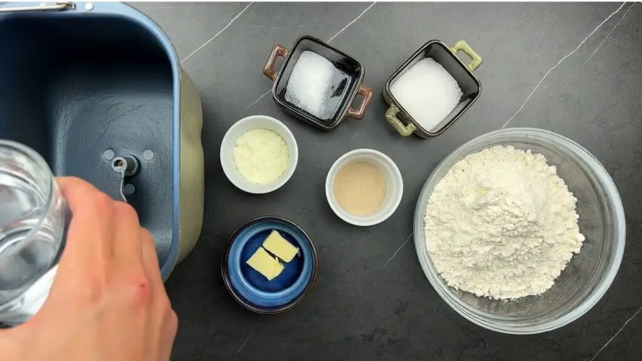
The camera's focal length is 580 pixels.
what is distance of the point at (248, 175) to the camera 56.9 centimeters
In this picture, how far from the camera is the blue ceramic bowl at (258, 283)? 57.6 centimeters
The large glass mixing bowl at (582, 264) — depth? 57.8 centimeters
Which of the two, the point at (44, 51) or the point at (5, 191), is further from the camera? the point at (44, 51)
